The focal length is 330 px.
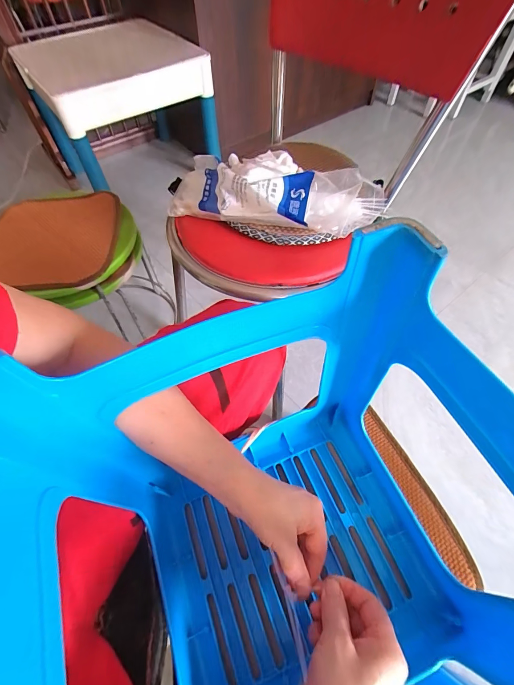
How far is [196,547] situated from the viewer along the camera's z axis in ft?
1.294

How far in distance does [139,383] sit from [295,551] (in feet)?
0.696

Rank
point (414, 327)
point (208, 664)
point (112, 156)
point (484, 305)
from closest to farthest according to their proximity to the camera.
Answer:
point (414, 327) → point (208, 664) → point (484, 305) → point (112, 156)

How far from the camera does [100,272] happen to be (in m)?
0.630

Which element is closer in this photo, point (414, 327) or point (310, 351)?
point (414, 327)

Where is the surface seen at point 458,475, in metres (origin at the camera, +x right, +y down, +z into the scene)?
(0.431, 0.286, 0.704)

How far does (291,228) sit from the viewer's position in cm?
53.9

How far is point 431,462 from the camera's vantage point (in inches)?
29.36

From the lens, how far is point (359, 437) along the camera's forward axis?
42.2cm

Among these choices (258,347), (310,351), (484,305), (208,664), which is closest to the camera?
(258,347)

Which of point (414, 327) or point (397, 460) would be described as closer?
point (414, 327)

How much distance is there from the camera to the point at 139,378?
26.8 centimetres

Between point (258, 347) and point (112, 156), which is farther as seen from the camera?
point (112, 156)

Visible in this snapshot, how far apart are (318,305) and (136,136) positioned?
5.281ft

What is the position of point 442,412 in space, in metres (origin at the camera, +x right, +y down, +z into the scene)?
(0.430, 0.163, 0.763)

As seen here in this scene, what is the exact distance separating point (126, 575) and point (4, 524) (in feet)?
0.787

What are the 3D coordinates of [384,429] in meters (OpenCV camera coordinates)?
(0.185, 0.126, 0.477)

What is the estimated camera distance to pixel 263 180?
1.648ft

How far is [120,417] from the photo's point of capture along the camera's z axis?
0.975 ft

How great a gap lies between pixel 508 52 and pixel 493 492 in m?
2.162

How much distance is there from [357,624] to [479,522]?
1.957 ft

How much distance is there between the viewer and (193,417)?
324 millimetres

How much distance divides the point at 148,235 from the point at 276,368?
100.7 cm
